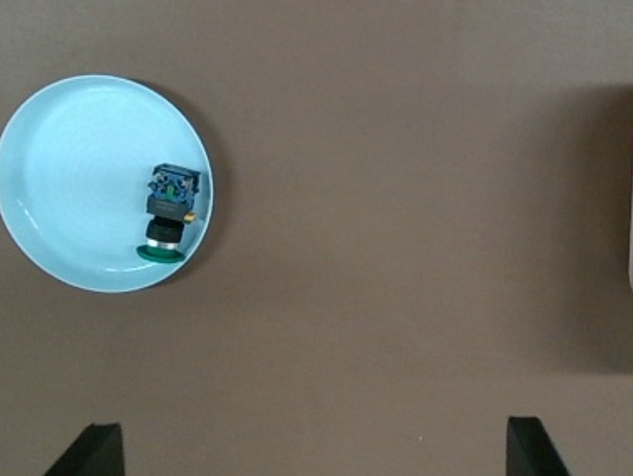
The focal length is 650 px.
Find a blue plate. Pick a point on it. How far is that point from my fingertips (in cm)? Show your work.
Where the fingertips would meet: at (319, 432), depth ≈ 16.4 cm
Blue plate: at (81, 146), depth ≈ 55.6 cm
Ahead = object depth − fingertip depth = 55.6 − 16.4 = 39.2 cm
Right of the fingertips ≈ -23.0 cm
Down from the fingertips ≈ -9.7 cm
Total distance = √(ahead² + right² + down²) = √(39.2² + (-23.0)² + (-9.7)²) = 46.5 cm
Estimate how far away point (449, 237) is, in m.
0.56
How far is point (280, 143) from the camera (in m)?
0.55
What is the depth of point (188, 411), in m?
0.60
